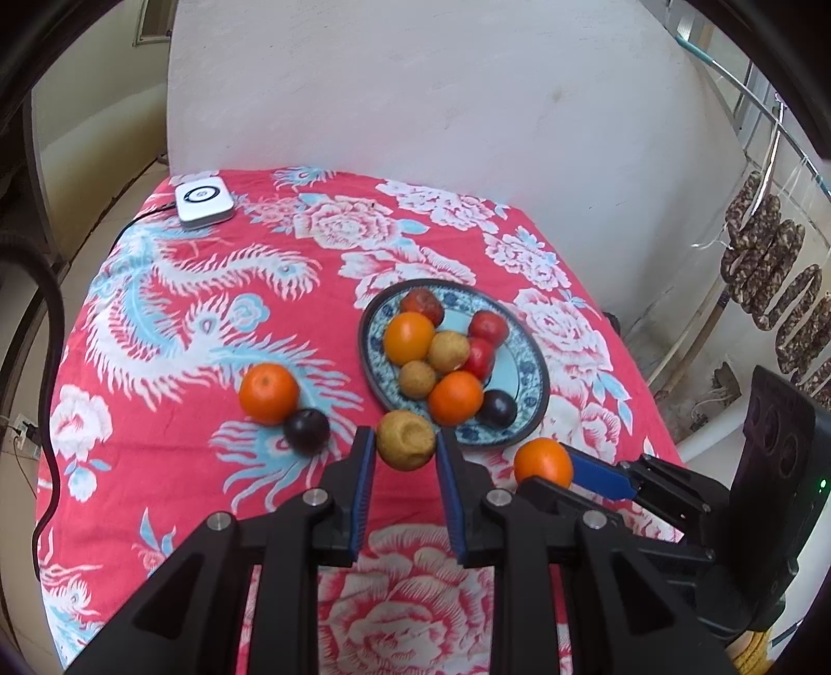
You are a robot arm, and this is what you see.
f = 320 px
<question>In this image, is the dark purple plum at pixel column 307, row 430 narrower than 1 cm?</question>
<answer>No</answer>
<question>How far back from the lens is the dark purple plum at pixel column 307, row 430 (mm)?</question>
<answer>Approximately 154 mm</answer>
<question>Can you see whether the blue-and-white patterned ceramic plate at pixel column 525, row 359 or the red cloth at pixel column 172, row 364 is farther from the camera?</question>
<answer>The blue-and-white patterned ceramic plate</answer>
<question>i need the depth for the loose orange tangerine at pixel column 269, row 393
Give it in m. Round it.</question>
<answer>Approximately 0.15 m</answer>
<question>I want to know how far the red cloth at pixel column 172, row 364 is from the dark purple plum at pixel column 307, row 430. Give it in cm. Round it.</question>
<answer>Approximately 11 cm</answer>
